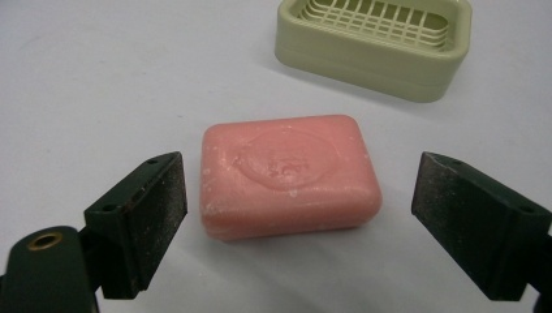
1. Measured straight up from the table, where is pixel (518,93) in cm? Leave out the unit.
0.0
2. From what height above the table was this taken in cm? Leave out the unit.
13.1
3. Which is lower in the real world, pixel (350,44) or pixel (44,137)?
pixel (44,137)
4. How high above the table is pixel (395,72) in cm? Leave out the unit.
1.7
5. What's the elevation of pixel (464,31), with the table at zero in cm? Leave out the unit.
3.2
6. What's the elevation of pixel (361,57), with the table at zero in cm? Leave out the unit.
2.1
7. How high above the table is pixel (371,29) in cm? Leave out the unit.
1.5
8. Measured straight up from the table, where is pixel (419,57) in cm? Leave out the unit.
3.0
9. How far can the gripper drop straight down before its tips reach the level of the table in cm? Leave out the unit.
3.5
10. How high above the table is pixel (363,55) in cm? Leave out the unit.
2.3
